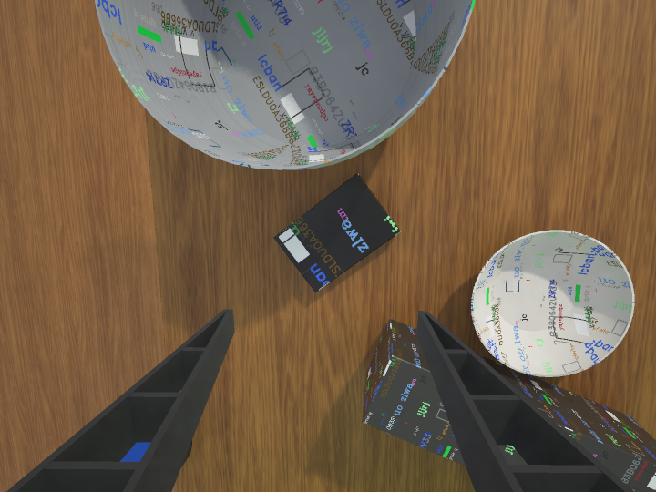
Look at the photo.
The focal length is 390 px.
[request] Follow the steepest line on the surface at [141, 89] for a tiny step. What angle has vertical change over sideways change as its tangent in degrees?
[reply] about 89°
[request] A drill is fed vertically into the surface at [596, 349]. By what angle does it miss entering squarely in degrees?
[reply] about 64°
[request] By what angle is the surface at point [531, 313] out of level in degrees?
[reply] about 0°
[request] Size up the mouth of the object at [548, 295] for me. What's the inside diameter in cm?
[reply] about 12.5 centimeters
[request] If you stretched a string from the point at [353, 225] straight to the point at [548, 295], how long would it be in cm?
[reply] about 19.0 centimeters
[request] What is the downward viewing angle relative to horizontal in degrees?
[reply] about 78°
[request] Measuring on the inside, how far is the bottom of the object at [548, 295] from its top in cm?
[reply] about 3.6 centimeters
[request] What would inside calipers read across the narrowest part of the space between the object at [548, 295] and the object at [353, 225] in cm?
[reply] about 7.6 centimeters
